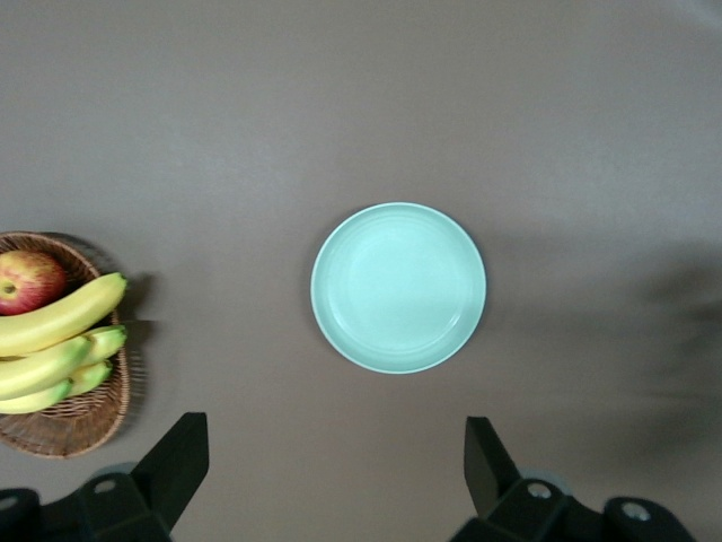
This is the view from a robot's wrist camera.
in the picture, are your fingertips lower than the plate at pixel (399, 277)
Yep.
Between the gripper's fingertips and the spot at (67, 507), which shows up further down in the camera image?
The spot at (67, 507).
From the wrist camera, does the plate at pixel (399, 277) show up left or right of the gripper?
Right.
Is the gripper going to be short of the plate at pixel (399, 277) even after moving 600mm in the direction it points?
Nope.
